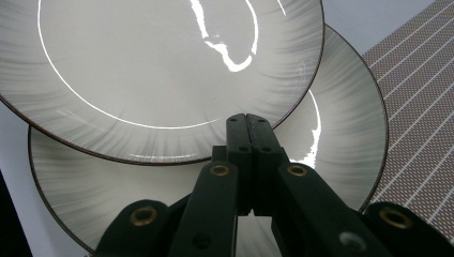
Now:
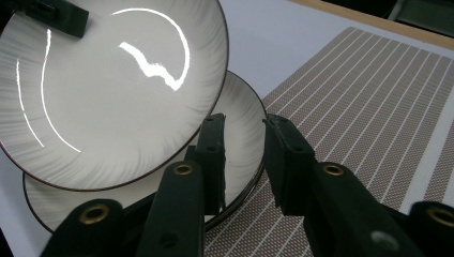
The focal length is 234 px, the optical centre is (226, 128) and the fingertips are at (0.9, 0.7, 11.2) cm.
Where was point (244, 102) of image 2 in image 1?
[341, 66]
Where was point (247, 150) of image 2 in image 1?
[348, 140]
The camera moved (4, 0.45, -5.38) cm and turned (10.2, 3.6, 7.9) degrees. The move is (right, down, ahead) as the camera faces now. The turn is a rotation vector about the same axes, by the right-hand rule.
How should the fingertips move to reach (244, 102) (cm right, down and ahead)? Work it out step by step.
Same point in image 1: (341, 66)
Lens distortion: small
Without the rotation = (341, 66) rotated by (-10.2, -3.6, -7.9) degrees = (314, 97)
Shift in x = 314 − 244 = 70 px
Pixels from centre = 314 − 226 = 88 px
Depth = (focal length × move right − pixels from centre × move ahead) / shift = (234 × 4 − 88 × (-5.38)) / 70 = (936 − (-473.44)) / 70 = 1409.44 / 70 = 20.1 cm
Right of the camera = (x − centre x) × depth / focal length = (244 − 226) × 20.1 / 234 = 1.5 cm
Down from the camera = (y − centre y) × depth / focal length = (102 − 128) × 20.1 / 234 = -2.2 cm
From the fingertips = (right, down, depth) − fingertips = (1.5, -2.2, 20.1) − (0.9, 0.7, 11.2) = (0.6, -2.9, 8.9) cm
Is that point where the fingertips would close? no
